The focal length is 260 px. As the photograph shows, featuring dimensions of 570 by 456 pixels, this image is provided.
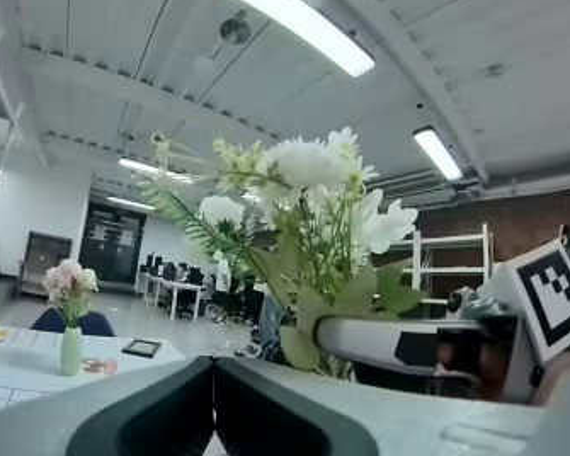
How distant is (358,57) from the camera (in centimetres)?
159.3

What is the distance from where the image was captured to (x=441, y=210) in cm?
434.6

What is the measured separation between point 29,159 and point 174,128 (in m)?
3.338

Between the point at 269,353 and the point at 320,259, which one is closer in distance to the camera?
the point at 320,259

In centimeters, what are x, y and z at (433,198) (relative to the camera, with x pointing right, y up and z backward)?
(246.7, 48.3, -420.5)

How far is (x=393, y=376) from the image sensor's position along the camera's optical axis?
0.171 metres

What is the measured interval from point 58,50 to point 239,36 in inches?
75.34

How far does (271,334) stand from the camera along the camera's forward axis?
327.9cm

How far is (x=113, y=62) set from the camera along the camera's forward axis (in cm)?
187.2

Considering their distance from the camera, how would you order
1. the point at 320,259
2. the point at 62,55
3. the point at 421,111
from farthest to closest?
the point at 421,111 → the point at 62,55 → the point at 320,259

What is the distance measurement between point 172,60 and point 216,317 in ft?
14.761

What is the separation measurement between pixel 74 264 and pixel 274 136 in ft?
10.378

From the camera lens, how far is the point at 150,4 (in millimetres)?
1385

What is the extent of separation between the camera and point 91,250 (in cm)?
408.2

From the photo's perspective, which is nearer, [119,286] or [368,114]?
[368,114]

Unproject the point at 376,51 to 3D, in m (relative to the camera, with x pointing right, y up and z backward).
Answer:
(0.837, 1.449, -1.958)

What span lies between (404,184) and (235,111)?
113.22 inches

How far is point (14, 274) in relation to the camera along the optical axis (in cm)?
307.5

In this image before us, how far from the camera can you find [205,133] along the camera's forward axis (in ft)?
10.653

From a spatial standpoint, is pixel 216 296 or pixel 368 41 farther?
pixel 216 296

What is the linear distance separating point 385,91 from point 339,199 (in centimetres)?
275.1

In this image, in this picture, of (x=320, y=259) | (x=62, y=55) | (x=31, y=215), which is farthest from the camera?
(x=31, y=215)

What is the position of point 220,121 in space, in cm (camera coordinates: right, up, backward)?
(-71.6, 126.7, -283.4)
